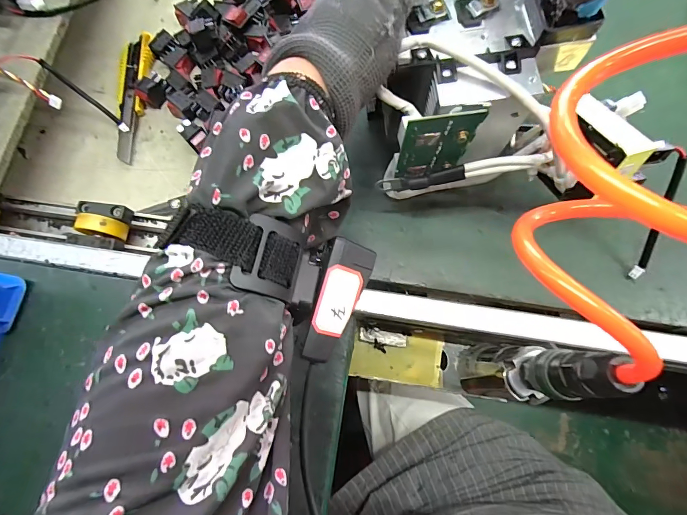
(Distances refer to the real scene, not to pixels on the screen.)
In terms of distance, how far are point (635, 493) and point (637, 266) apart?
98.6 centimetres

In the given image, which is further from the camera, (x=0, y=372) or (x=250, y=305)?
(x=0, y=372)

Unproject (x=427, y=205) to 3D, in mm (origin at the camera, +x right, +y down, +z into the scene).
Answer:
(76, -48, 333)

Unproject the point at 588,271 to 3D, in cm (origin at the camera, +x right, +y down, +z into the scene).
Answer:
(21.2, 1.2, 31.5)

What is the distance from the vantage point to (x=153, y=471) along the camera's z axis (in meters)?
0.128

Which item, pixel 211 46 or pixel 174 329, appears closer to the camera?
pixel 174 329

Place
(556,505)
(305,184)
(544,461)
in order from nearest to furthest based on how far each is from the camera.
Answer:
(305,184) < (556,505) < (544,461)

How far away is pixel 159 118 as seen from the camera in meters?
0.481

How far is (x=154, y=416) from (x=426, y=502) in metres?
0.411

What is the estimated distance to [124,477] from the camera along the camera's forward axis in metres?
0.126

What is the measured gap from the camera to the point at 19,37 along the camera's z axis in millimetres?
431

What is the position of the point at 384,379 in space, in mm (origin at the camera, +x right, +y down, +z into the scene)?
(41, 123, 369)

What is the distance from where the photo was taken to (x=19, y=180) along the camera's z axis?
458 mm

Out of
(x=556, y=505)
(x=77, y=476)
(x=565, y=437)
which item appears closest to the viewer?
(x=77, y=476)

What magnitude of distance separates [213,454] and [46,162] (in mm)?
509

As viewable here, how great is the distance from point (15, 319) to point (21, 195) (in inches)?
7.50

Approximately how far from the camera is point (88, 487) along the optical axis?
0.126m

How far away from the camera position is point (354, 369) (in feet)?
1.221

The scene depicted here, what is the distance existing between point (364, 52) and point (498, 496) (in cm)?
45.2

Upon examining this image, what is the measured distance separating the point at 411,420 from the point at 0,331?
0.451m

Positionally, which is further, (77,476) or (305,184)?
(305,184)

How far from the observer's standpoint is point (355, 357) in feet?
1.223

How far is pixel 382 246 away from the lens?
0.322 meters
